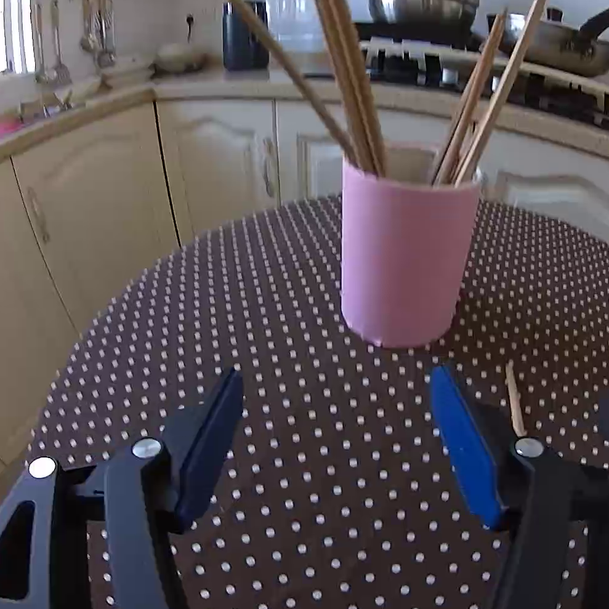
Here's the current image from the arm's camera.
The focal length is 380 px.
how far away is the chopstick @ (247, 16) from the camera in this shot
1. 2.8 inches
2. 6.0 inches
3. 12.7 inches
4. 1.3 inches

2. 6.0 inches

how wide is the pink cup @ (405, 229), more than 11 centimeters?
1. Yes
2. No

2. No

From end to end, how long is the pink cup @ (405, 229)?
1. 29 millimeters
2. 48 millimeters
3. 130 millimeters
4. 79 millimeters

3. 130 millimeters

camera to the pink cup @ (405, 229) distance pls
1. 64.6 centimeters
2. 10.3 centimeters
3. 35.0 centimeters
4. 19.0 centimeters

4. 19.0 centimeters

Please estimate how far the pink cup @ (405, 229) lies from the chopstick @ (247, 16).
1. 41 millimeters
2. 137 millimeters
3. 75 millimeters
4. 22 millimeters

2. 137 millimeters

